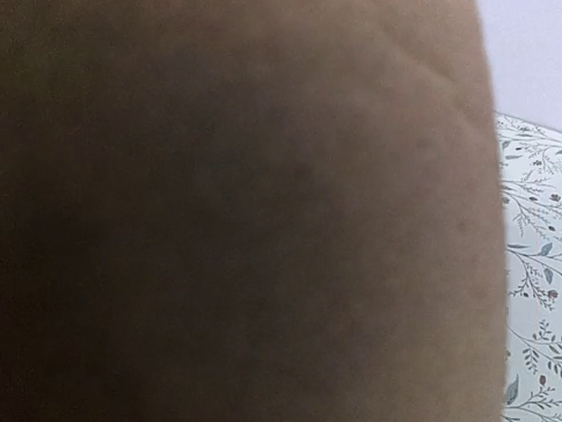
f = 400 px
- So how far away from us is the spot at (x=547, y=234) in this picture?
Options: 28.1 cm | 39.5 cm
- 39.5 cm
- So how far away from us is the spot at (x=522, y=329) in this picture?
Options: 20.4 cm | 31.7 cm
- 31.7 cm
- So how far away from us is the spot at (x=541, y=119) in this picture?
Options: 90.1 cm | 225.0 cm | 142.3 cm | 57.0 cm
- 57.0 cm
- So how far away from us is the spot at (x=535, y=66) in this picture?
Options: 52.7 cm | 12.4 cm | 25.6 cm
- 52.7 cm
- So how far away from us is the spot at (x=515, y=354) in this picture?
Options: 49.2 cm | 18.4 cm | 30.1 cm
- 30.1 cm
